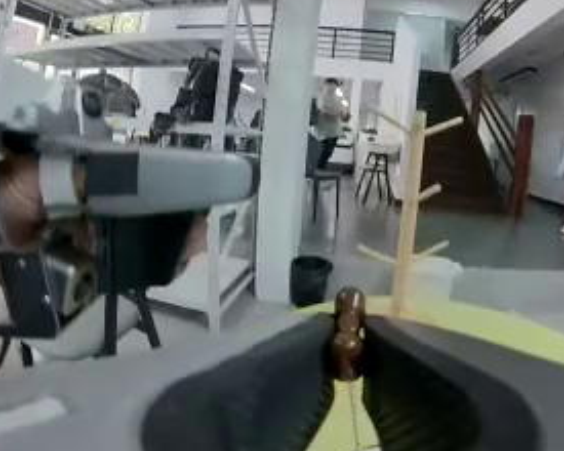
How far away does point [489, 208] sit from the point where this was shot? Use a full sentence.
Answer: The camera is separated from point [489, 208] by 355 centimetres.
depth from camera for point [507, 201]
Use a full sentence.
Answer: In this image, the depth of point [507, 201] is roughly 347 centimetres.
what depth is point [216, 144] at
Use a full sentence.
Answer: Point [216, 144] sits 142 centimetres from the camera.
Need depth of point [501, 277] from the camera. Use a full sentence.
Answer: The estimated depth of point [501, 277] from the camera is 178 centimetres.
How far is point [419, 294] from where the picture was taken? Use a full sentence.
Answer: Point [419, 294] sits 157 centimetres from the camera.
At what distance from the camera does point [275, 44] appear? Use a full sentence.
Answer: Looking through the camera, point [275, 44] is about 171 centimetres away.
